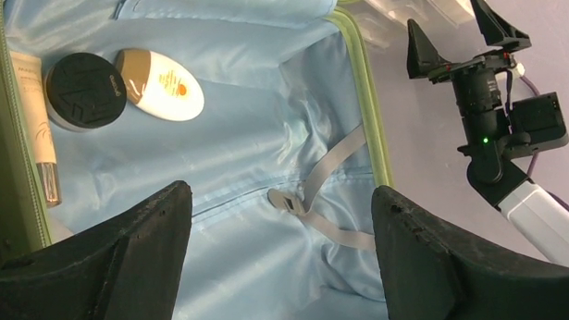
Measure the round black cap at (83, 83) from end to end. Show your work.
Actual size ≈ 6.2 cm
Edge pixels: (73, 53), (97, 127)
Size in pixels = √((97 − 73)² + (127 − 53)²) = 78 px
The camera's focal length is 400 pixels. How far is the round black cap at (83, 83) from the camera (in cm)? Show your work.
Depth = focal length × actual size ÷ size in pixels = 400 × 6.2 ÷ 78 = 31.8 cm
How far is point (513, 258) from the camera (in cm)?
7.7
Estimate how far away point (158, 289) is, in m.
0.110
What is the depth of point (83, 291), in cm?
7.0
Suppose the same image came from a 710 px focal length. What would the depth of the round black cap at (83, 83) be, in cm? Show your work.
Depth = focal length × actual size ÷ size in pixels = 710 × 6.2 ÷ 78 = 56.4 cm
